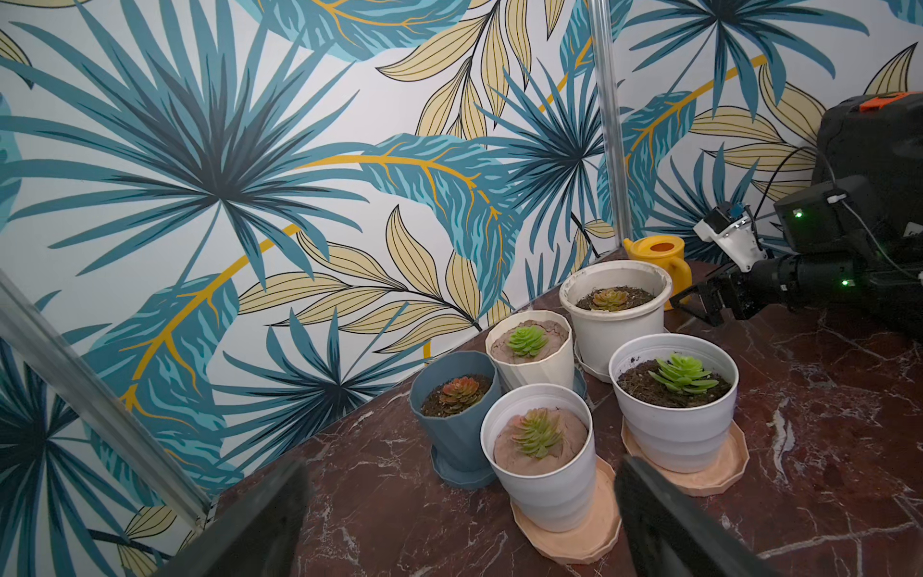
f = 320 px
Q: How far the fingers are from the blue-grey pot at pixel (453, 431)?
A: 0.357 m
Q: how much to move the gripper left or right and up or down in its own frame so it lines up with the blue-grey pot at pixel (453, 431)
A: left: 0.010 m / down: 0.265 m
